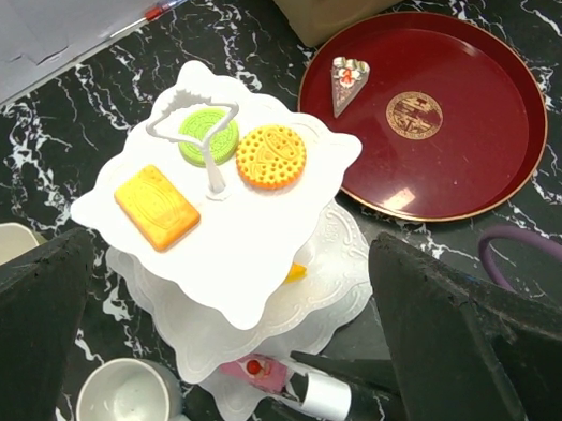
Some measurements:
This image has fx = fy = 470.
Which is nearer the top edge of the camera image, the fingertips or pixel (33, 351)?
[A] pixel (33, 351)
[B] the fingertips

[B]

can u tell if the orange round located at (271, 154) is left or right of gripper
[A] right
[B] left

[A]

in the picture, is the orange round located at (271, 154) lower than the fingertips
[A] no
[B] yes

[A]

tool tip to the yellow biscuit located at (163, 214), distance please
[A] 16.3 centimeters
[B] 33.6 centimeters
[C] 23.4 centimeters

[A]

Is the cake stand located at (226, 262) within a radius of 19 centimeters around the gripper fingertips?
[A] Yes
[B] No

[A]

